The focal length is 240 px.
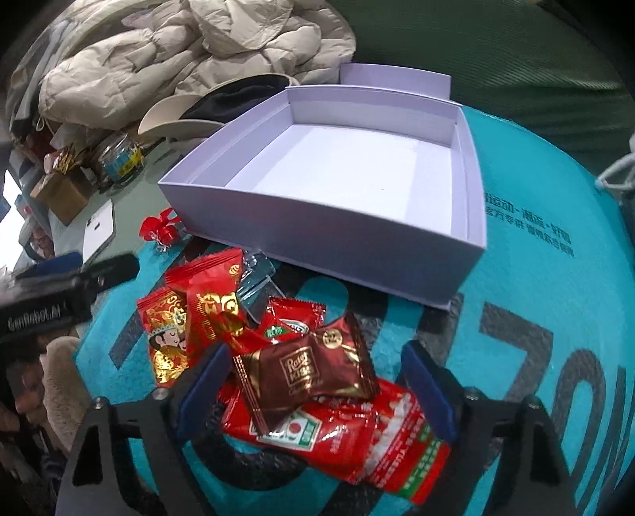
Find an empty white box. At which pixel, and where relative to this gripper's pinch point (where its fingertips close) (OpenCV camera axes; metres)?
(318, 222), offset (0.001, -0.063, -0.008)

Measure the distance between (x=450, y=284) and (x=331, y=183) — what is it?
0.455 ft

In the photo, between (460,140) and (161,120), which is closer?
(460,140)

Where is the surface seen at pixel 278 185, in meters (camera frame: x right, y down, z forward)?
(-0.034, -0.084, 0.215)

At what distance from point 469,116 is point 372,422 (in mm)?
453

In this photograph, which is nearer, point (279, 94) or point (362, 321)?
point (362, 321)

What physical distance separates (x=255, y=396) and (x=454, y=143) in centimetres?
28.7

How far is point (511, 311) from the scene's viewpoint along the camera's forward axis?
0.409 feet

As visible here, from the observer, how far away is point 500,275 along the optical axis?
0.459 feet

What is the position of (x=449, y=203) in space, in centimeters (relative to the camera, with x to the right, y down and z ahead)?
(11.5, -6.1, 17.9)

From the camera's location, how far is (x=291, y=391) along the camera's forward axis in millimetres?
99

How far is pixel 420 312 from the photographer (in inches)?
5.44

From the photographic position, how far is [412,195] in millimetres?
188

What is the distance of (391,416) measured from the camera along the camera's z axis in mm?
101

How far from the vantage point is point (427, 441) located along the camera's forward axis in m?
0.09

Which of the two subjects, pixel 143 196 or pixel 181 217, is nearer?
pixel 181 217

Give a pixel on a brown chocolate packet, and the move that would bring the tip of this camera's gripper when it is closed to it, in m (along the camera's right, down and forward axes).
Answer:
(310, 367), offset (-0.003, 0.004, -0.027)

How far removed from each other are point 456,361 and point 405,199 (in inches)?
5.20

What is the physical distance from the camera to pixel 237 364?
0.374 feet
